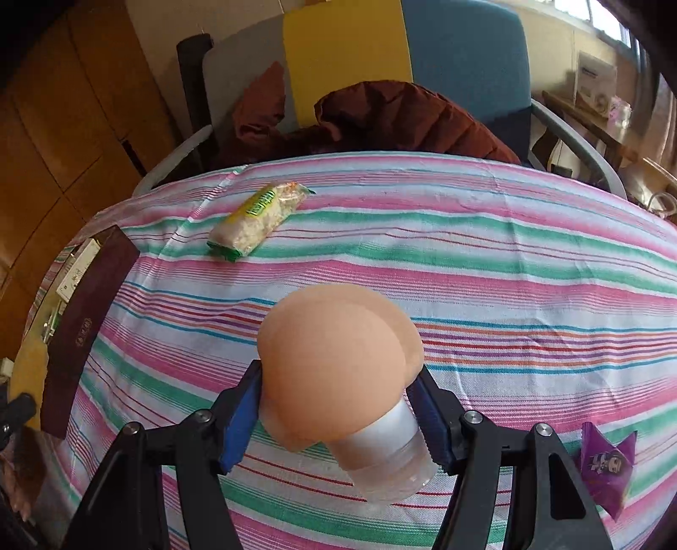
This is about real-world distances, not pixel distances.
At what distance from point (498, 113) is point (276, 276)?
2.638 feet

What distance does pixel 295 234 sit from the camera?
8.67 inches

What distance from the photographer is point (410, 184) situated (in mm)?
236

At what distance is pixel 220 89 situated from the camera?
2.183ft

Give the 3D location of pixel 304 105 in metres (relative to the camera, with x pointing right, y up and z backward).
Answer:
(-0.102, 0.611, -0.671)

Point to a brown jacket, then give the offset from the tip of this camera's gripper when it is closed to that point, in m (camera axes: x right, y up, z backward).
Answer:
(402, 114), offset (0.111, 0.343, -0.224)

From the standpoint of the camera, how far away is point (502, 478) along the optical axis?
0.299 ft

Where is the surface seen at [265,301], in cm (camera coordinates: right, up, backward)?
(-5.1, -0.4, -18.2)

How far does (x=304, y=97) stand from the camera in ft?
2.121

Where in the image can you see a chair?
(466,51)

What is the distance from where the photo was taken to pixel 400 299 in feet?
0.548

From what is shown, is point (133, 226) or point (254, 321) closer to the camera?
point (254, 321)

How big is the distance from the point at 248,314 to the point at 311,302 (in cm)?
9.0

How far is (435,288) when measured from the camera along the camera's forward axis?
167 mm

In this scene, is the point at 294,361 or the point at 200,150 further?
the point at 200,150

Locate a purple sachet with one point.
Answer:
[605, 466]

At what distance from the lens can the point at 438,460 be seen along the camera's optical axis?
0.218 feet

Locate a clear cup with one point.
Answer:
(389, 457)

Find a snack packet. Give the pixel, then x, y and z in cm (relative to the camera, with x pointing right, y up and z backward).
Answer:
[258, 220], at (-6.7, 6.4, -21.0)

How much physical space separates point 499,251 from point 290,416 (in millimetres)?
186

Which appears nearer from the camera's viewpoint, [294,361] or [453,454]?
[453,454]

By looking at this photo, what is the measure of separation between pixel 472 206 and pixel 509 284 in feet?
0.291
